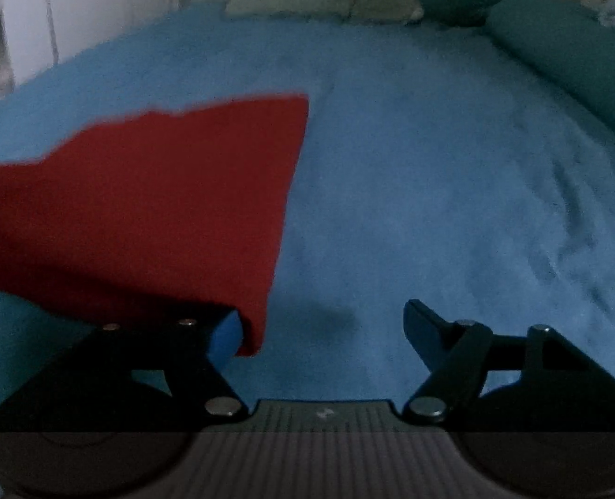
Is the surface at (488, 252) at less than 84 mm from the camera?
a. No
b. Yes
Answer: a
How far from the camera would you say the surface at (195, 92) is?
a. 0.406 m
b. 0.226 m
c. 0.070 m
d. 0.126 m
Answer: a
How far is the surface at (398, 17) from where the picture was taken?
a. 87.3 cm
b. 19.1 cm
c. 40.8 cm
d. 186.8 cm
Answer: a
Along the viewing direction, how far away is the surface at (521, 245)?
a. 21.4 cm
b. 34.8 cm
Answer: a
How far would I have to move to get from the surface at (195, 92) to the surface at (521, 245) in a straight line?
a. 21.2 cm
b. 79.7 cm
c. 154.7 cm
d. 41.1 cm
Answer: d
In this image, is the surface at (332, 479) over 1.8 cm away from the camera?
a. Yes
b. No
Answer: a
